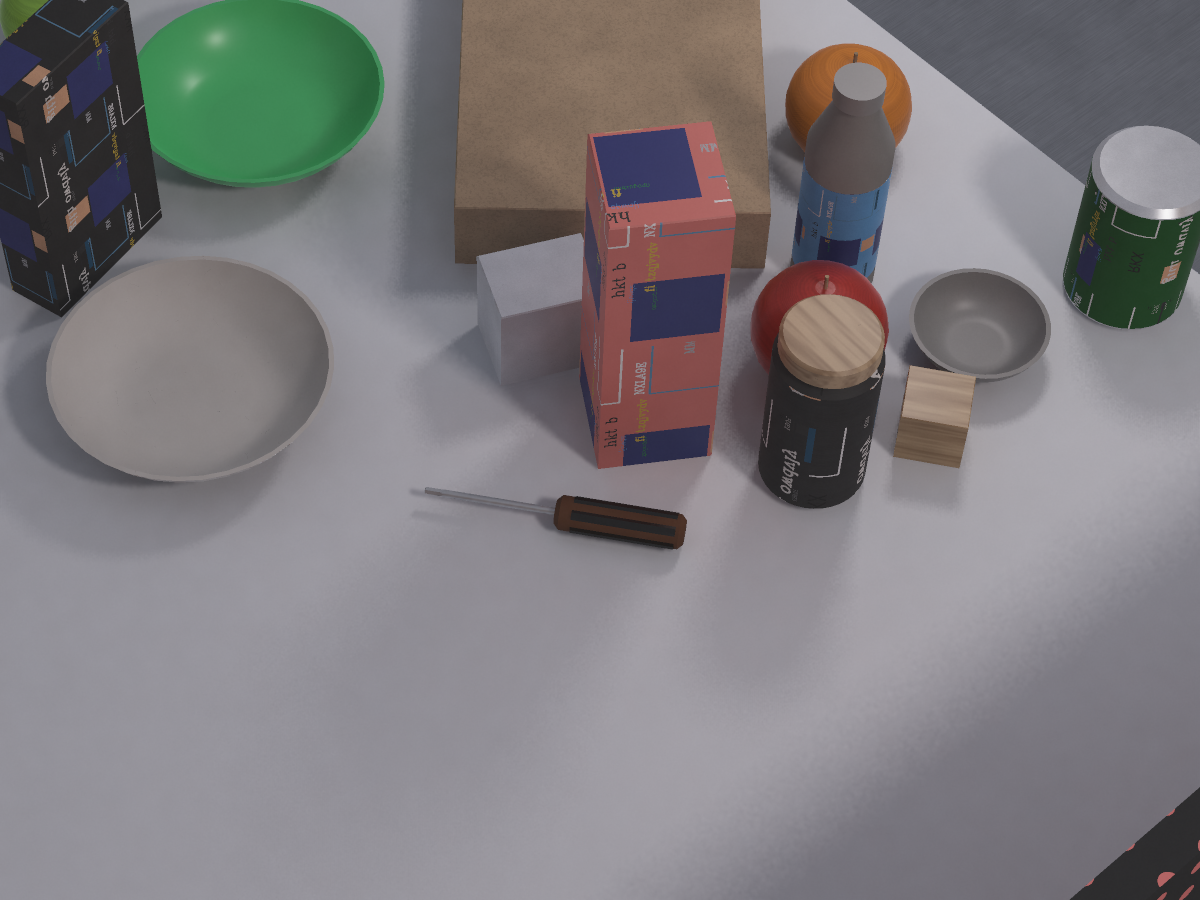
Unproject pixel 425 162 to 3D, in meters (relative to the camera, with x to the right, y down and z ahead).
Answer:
(-0.111, -0.183, 1.701)

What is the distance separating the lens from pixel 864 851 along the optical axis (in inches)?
55.81

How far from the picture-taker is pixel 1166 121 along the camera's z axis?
2.689m

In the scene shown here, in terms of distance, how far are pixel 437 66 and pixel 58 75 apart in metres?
0.329

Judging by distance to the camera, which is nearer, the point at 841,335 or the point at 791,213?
the point at 841,335

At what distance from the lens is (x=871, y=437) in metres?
1.522

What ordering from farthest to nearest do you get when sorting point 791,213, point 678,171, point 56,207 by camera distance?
point 791,213
point 56,207
point 678,171

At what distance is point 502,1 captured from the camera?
5.626 ft

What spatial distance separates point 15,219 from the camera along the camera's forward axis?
61.51 inches

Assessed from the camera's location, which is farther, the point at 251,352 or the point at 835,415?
the point at 251,352

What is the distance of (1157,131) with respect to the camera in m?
1.584

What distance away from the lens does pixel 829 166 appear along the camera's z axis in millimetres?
1549

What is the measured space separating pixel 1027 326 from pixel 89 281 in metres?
0.571

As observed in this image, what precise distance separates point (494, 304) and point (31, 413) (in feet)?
0.925

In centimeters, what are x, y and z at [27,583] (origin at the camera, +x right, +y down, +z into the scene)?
(-32.2, 7.5, 150.4)

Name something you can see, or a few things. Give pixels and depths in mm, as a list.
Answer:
- box [532,308]: 1549 mm
- block [934,416]: 1542 mm

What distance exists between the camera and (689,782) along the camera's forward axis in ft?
4.723

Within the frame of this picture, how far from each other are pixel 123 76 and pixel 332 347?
0.650 feet
